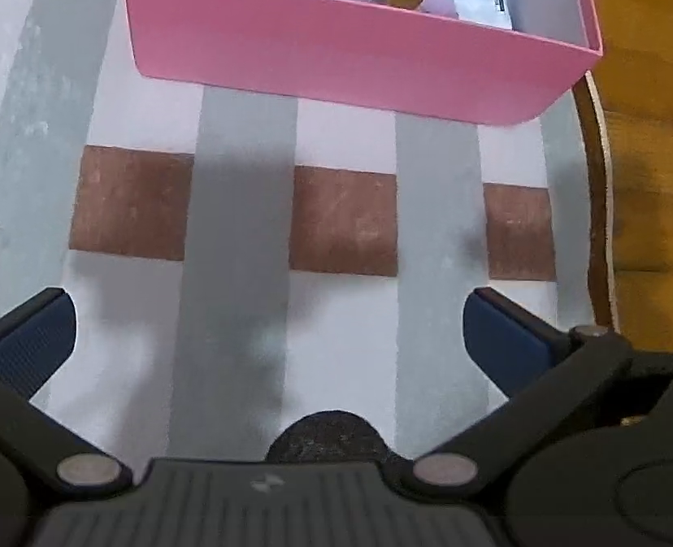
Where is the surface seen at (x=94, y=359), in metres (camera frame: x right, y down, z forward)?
(-0.136, 0.053, 0.327)

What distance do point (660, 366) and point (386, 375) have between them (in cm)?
28.0

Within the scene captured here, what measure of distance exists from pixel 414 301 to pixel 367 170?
9.1cm

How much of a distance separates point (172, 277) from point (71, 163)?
0.10 m

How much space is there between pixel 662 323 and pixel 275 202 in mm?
312

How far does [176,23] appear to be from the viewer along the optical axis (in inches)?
12.17

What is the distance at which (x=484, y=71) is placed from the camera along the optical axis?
1.136 ft

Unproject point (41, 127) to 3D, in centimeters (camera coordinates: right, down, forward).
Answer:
(-18.7, -8.9, 34.6)

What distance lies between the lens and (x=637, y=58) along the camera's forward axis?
1.591 ft

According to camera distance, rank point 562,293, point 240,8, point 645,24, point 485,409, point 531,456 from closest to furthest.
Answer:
point 531,456 < point 240,8 < point 485,409 < point 562,293 < point 645,24

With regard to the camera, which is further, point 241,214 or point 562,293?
point 562,293

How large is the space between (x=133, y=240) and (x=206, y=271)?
0.05 m

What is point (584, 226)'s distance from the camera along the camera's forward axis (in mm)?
424

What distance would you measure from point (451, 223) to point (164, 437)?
0.22m

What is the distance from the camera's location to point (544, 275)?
0.41m

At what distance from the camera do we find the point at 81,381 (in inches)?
12.71

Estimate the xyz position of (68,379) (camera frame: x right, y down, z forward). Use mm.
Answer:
(-150, 66, 321)

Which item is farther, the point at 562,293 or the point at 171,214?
the point at 562,293

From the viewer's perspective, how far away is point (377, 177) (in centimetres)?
39.2

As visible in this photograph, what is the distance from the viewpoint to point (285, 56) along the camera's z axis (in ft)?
1.12

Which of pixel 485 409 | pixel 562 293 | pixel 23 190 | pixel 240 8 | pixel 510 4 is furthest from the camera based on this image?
pixel 510 4

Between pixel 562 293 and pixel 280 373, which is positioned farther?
pixel 562 293

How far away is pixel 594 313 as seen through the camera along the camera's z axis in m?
0.41
